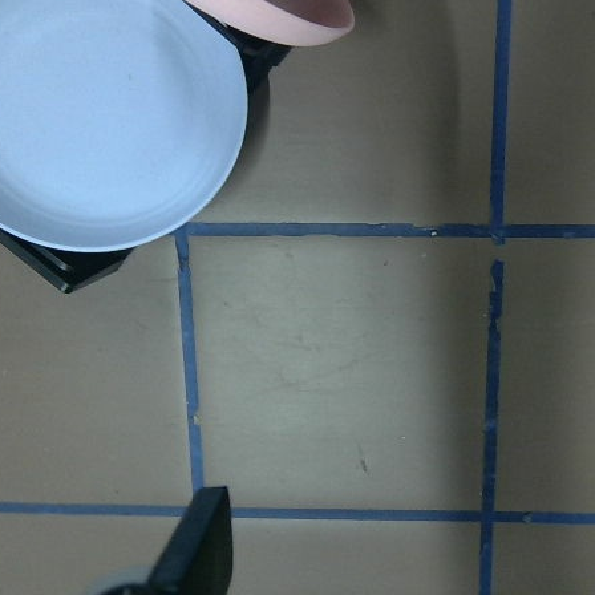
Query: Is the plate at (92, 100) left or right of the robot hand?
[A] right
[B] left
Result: [B]
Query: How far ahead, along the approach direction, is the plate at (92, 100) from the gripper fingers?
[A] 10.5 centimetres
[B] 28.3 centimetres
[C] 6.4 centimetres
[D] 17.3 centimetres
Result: [B]
